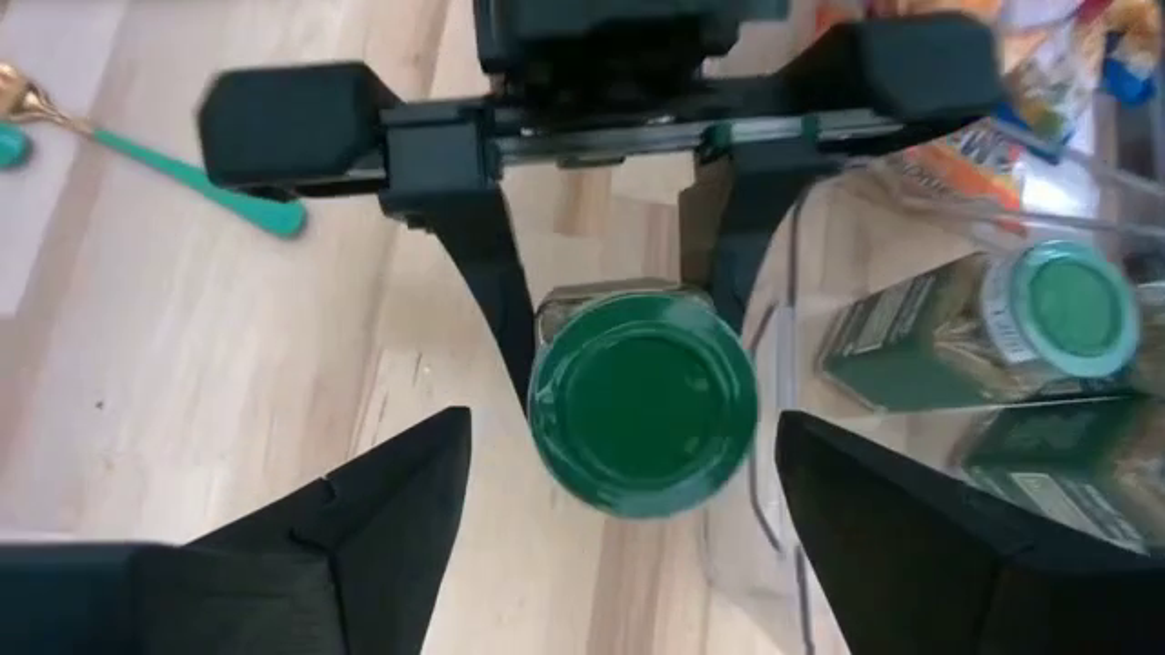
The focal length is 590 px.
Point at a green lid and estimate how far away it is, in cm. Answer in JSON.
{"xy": [641, 404], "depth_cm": 11.8}
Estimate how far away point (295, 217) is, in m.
0.27
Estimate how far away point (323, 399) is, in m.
0.27
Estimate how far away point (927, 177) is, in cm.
30.8
